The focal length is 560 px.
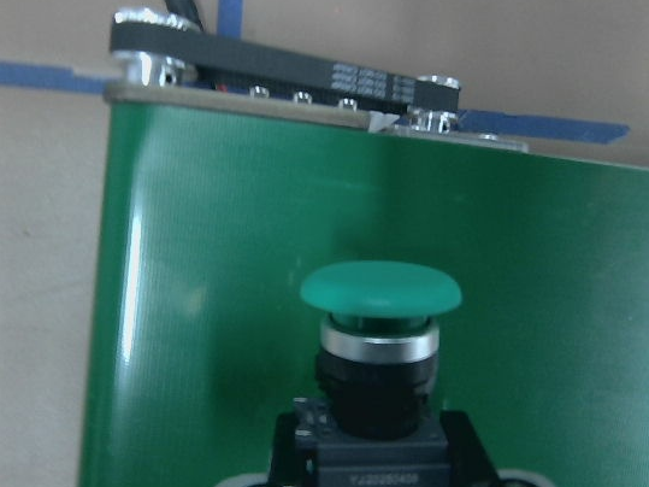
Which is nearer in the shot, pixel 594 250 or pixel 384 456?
pixel 384 456

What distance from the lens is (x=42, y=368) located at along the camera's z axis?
232 millimetres

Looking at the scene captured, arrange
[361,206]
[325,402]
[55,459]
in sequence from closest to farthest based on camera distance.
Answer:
[325,402], [361,206], [55,459]

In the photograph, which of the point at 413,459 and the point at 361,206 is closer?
the point at 413,459

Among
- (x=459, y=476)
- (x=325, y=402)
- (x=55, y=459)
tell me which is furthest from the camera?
(x=55, y=459)

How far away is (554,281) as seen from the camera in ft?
0.58

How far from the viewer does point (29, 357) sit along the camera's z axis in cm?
23.1

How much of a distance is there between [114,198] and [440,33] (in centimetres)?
15.6

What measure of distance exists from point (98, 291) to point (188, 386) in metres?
0.04

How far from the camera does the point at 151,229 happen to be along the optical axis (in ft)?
0.52

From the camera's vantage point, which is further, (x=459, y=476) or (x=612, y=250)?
(x=612, y=250)

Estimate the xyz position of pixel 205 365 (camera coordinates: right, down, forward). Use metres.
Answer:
(-0.035, 0.036, 0.164)

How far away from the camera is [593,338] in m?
0.18

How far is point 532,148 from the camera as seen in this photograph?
0.821 ft

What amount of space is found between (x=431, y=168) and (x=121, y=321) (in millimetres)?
101

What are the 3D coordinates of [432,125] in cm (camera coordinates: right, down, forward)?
(3.8, -4.2, 19.8)

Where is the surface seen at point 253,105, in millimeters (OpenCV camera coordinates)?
(-21, -40, 162)

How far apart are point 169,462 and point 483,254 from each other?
11.4 cm

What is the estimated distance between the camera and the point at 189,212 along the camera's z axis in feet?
0.52

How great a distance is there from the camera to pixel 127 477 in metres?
0.16

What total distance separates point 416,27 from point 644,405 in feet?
0.56

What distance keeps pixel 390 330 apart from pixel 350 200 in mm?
46

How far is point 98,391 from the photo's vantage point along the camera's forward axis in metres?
0.16
